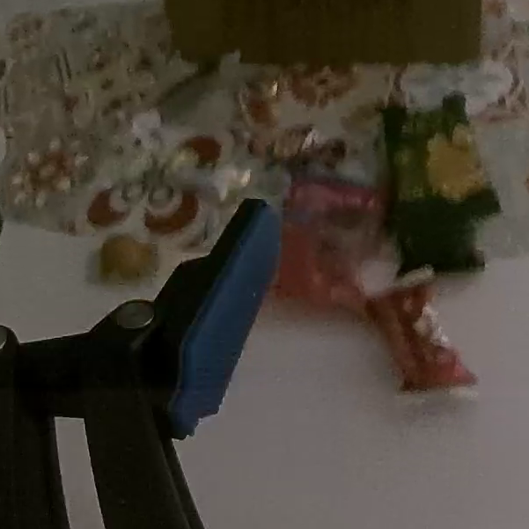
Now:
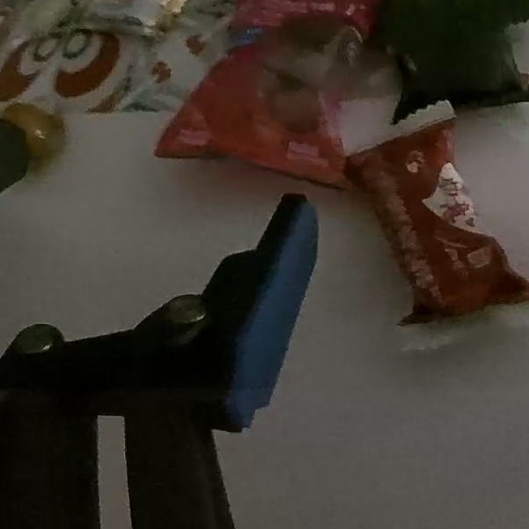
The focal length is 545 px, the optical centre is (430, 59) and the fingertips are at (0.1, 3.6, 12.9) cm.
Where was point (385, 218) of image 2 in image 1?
[389, 335]
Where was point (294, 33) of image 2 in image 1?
[334, 217]
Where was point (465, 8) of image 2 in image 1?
[445, 210]
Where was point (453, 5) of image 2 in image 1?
[437, 207]
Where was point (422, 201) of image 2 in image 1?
[412, 325]
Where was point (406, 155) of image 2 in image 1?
[403, 298]
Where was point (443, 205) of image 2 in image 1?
[423, 328]
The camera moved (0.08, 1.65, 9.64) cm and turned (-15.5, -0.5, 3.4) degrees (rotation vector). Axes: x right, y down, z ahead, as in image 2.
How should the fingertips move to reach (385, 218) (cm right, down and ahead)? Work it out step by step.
Match in image 1: (389, 335)
Lens distortion: too large to triangulate
Depth by eye ≈ 12.6 cm
Right of the camera = (x - centre x) · depth / focal length = (385 - 430) · 12.6 / 545 = -1.0 cm
Down from the camera = (y - centre y) · depth / focal length = (218 - 59) · 12.6 / 545 = 3.7 cm
From the fingertips = (right, down, depth) - fingertips = (-1.0, 3.7, 12.6) - (0.1, 3.6, 12.9) = (-1.1, 0.1, -0.3) cm
If I closed now, would that point be between the fingertips? yes
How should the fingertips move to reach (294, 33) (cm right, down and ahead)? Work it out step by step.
Match in image 1: (334, 217)
Lens distortion: small
With the camera's turn undone = (334, 217) rotated by (15.5, 0.5, -3.4) degrees = (348, 70)
Disparity in x = 348 - 294 = 54 px
Pixels from centre = 348 - 430 = -82 px
Depth = (focal length · move right - pixels from centre · move ahead) / disparity = (545 · 0.08 - (-82) · 9.64) / 54 = (43.6 - (-790.48)) / 54 = 834.08 / 54 = 15.4 cm
Right of the camera = (x - centre x) · depth / focal length = (294 - 430) · 15.4 / 545 = -3.8 cm
Down from the camera = (y - centre y) · depth / focal length = (33 - 59) · 15.4 / 545 = -0.7 cm
From the fingertips = (right, down, depth) - fingertips = (-3.8, -0.7, 15.4) - (0.1, 3.6, 12.9) = (-3.9, -4.3, 2.5) cm
If I closed now, would that point be between the fingertips? no
